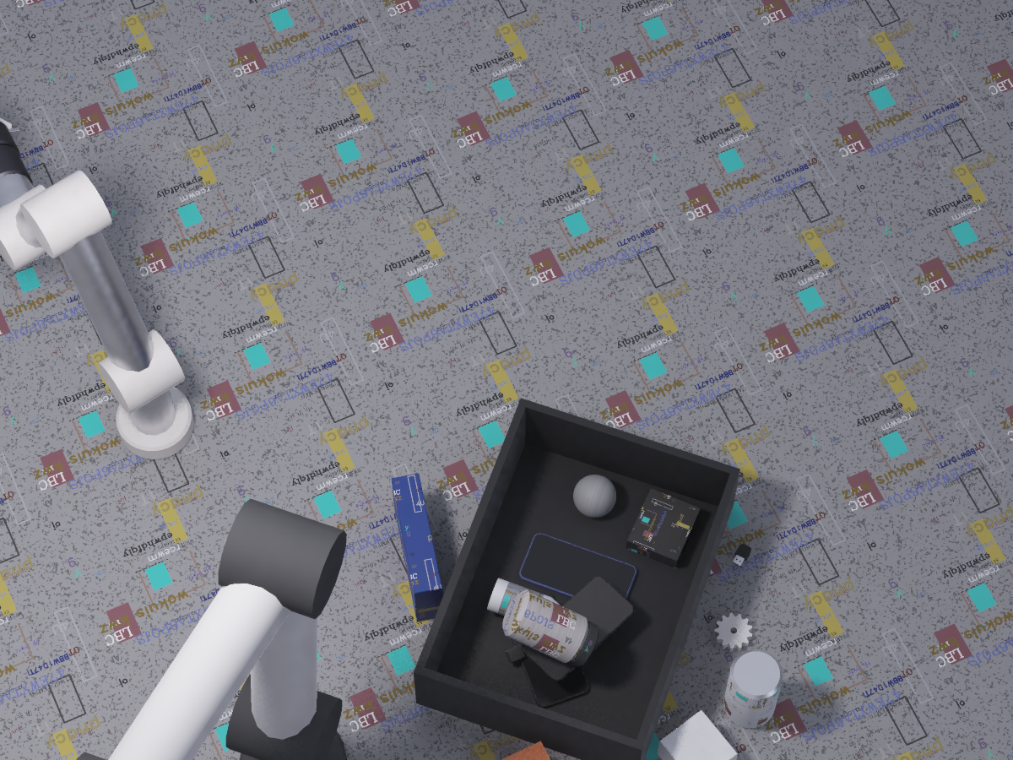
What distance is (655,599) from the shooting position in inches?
143.38

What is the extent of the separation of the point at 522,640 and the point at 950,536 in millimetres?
608

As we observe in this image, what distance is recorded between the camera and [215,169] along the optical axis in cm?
391.9

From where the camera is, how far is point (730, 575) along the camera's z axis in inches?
144.05

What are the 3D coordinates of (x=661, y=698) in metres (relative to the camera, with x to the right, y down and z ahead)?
(0.194, 0.399, 3.491)

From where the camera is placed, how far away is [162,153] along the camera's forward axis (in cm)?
393.0

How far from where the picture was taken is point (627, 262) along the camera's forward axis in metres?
3.856

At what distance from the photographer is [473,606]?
3.637m

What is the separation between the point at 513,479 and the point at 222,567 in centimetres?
75.4

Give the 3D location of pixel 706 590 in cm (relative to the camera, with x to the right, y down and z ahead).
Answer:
(26.2, 27.6, 365.0)

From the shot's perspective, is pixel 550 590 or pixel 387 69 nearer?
pixel 550 590

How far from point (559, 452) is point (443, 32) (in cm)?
68.4

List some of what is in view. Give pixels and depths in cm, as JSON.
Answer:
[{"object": "gear", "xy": [730, 637], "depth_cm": 360.9}]

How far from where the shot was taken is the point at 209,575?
3659 millimetres

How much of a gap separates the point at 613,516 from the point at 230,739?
2.076 ft

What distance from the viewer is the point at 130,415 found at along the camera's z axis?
3.692 m

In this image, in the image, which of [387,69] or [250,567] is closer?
[250,567]

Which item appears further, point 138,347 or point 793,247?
point 793,247
